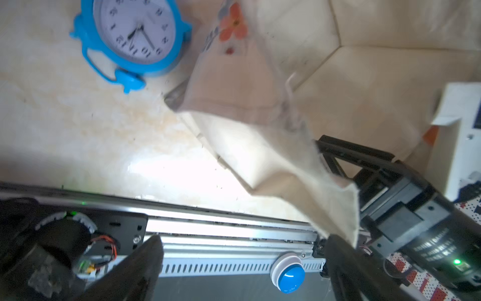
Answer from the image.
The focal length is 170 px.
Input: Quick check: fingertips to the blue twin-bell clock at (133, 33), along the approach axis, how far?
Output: Approx. 0.193 meters
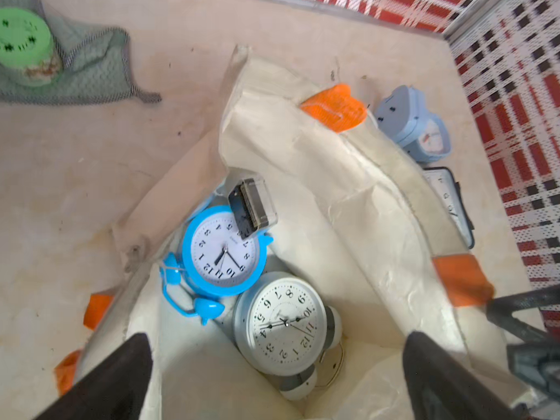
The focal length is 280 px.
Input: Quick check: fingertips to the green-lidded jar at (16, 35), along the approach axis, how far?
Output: Approx. 0.299 meters
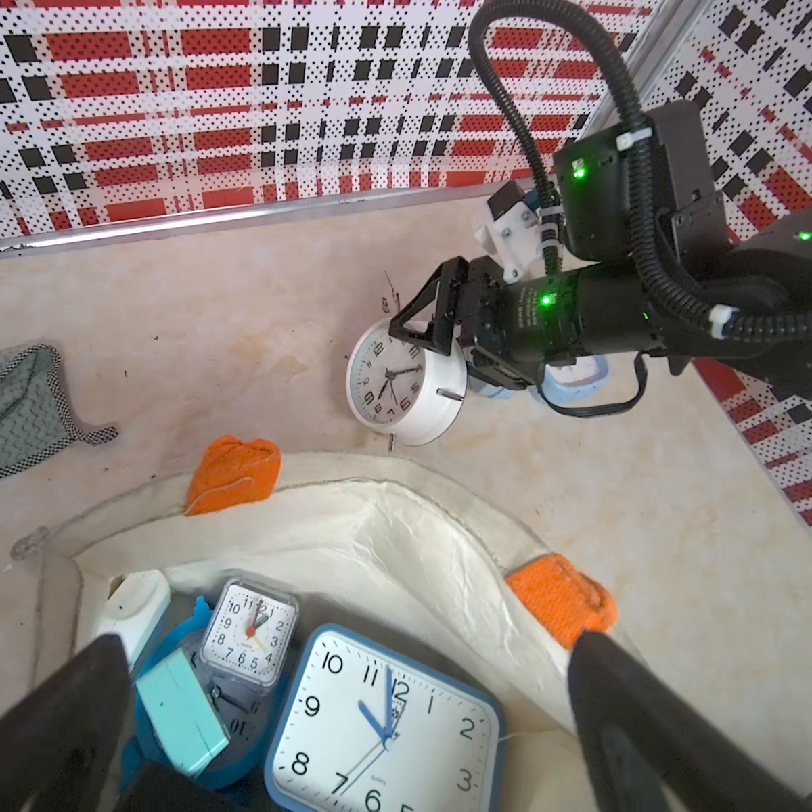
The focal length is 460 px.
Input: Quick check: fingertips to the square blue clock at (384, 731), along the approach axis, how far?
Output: Approx. 0.115 meters
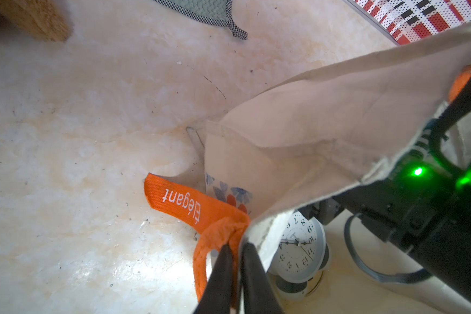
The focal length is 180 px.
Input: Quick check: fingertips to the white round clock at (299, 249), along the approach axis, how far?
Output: Approx. 0.130 meters
